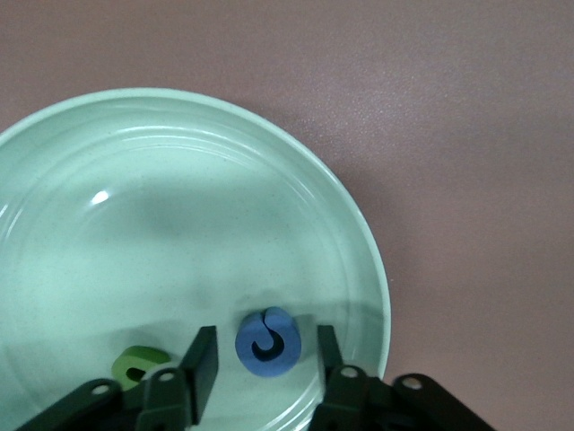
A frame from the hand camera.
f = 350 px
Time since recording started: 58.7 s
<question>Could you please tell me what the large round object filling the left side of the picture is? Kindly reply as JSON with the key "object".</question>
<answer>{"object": "plate"}</answer>
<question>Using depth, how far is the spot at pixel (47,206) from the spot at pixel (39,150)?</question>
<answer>0.03 meters</answer>
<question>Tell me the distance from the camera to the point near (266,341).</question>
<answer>0.16 meters</answer>
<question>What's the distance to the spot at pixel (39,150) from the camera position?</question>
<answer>0.14 meters</answer>
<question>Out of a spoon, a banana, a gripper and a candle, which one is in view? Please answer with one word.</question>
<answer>Gripper</answer>
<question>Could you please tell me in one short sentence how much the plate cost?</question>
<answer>I'm afraid the photo can't tell me what the plate cost.</answer>
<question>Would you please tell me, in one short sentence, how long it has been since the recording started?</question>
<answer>It has been 58.7 seconds since the recording started.</answer>
